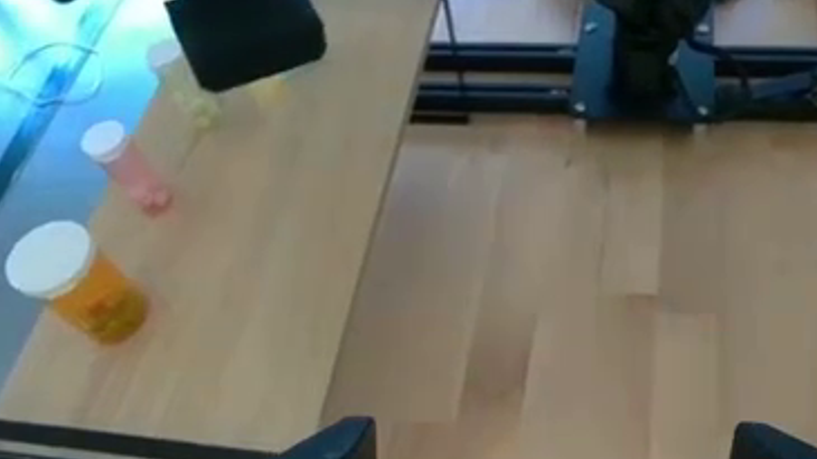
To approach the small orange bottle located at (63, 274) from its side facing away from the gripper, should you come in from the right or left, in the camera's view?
Left

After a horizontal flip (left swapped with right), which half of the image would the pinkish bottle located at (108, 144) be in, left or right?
Right

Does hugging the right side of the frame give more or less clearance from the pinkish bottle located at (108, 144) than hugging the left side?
More

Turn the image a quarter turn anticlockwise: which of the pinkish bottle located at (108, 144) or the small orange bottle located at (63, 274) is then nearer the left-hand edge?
The pinkish bottle

